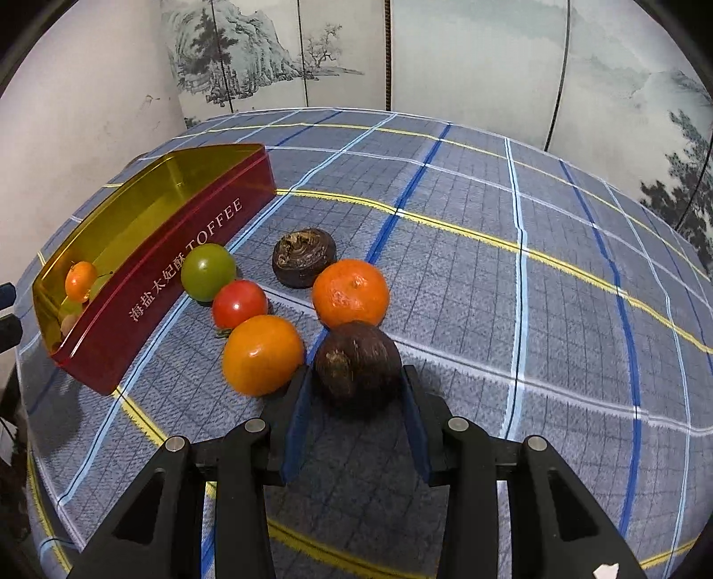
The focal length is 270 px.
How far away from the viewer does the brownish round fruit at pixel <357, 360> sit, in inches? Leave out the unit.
4.0
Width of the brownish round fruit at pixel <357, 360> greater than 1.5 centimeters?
Yes.
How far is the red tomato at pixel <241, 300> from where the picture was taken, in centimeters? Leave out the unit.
12.7
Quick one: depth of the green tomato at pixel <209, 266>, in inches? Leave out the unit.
5.5
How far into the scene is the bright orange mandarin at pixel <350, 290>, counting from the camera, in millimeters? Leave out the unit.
126
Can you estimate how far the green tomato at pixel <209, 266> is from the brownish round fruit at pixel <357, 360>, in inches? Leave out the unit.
4.0
